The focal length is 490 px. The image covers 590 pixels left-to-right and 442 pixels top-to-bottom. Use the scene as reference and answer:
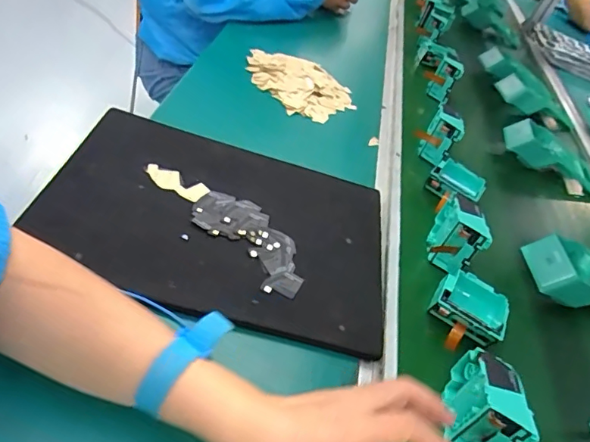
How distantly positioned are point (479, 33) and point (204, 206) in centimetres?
123.2

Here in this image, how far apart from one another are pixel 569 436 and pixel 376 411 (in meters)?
0.269

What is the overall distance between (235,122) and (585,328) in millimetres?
794

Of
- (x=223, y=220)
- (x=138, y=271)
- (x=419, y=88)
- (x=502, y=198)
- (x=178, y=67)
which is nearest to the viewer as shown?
(x=138, y=271)

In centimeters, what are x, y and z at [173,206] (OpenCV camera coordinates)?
(-12.4, -1.5, 50.8)

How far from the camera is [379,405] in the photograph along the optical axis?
1.004 feet

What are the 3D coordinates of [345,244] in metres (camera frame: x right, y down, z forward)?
(0.056, 0.025, 0.533)

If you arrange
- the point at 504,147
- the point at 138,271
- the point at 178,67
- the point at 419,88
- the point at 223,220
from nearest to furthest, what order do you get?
1. the point at 138,271
2. the point at 223,220
3. the point at 504,147
4. the point at 419,88
5. the point at 178,67

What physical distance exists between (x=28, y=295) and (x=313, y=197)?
0.322 metres

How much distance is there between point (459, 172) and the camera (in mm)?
699

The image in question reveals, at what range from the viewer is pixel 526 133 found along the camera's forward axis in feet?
2.645

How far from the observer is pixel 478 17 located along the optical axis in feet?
4.560

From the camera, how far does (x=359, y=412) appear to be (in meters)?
0.300

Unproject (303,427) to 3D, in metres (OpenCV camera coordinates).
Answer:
(0.005, 0.127, 0.299)

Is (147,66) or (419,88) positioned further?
(147,66)

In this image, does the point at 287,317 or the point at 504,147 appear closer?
the point at 287,317

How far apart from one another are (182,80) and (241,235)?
0.713m

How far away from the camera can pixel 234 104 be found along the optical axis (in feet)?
3.505

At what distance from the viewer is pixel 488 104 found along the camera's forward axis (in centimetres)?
100.6

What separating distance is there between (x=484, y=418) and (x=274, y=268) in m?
0.226

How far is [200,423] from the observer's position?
0.313 metres

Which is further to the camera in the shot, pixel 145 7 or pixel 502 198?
pixel 145 7

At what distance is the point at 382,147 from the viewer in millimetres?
724
